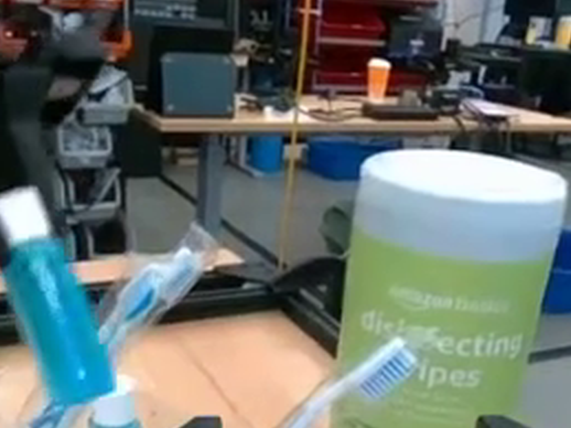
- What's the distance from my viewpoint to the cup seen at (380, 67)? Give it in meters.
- About 2.830 meters.
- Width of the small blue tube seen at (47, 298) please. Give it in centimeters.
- About 2.9 centimeters.
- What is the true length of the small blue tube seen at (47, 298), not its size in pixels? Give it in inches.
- About 3.6 inches.
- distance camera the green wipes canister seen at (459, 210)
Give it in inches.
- About 12.9 inches.
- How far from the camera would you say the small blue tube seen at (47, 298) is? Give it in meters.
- About 0.289 meters.
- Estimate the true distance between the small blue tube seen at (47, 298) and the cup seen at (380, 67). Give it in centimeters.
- About 277.4 centimeters.
